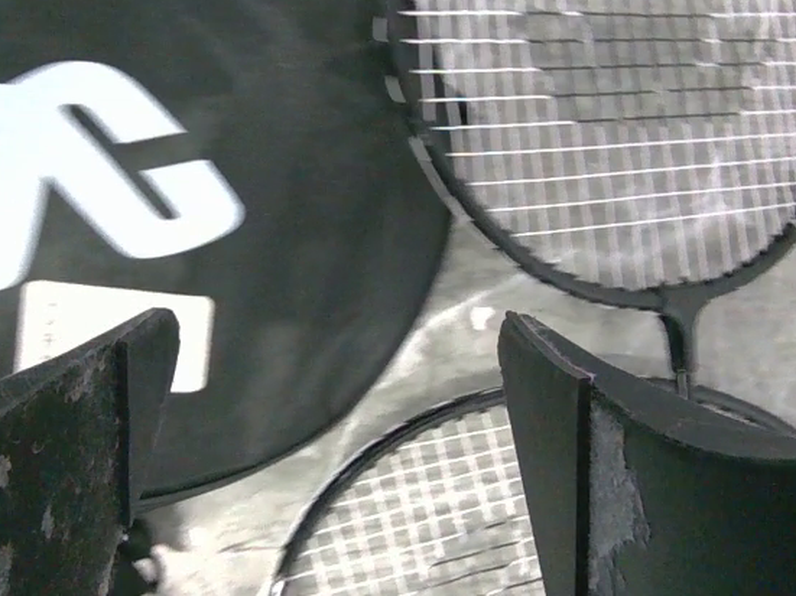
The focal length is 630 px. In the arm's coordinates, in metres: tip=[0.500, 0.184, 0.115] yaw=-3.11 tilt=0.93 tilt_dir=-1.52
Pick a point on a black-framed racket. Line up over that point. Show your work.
Black-framed racket: at (617, 32)
Going straight down, the gripper lands at: (353, 310)
Offset right in the image ≈ 0.107 m
Offset up in the image ≈ 0.113 m
Image right, in the arm's axes = (cos(yaw), sin(yaw)) = (cos(-3.11), sin(-3.11)) = (-1.000, -0.032)
Image up, in the arm's axes = (-sin(yaw), cos(yaw)) = (0.032, -1.000)
Move = offset right × image right + offset up × image up = 0.107 × (-1.000, -0.032) + 0.113 × (0.032, -1.000) = (-0.103, -0.116) m
Target = tip + move = (0.500, 0.184) + (-0.103, -0.116) = (0.397, 0.068) m
Distance to move = √((-0.103)² + (-0.116)²) = 0.155 m
Already lined up (within 0.02 m)? 0.155 ≥ 0.02, so no
